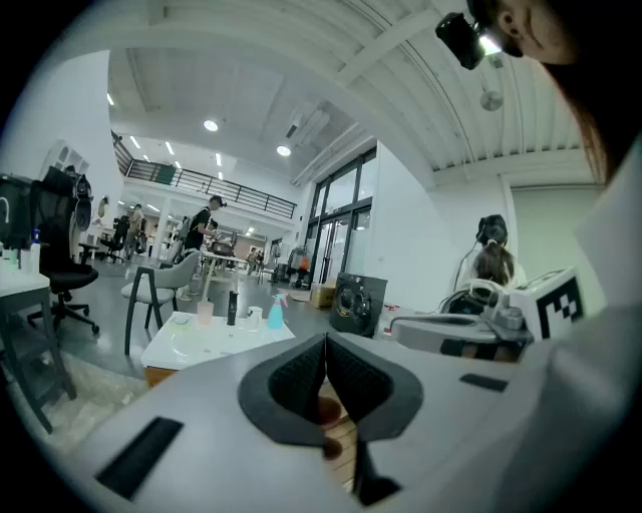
Judging by eye, pixel (203, 340) is 0.47 meters from the camera.
The 3D distance between pixel (195, 282) and pixel (249, 162) comes to 5.28 meters.
The real-world distance between pixel (362, 258) and pixel (413, 225) is approximately 1.45 meters.
Of pixel (195, 282) and pixel (340, 254), the camera is farther from pixel (340, 254).
Pixel (362, 258) lies at roughly 3.45 meters from the camera.
The photo places pixel (413, 225) at a depth of 2.22 meters.
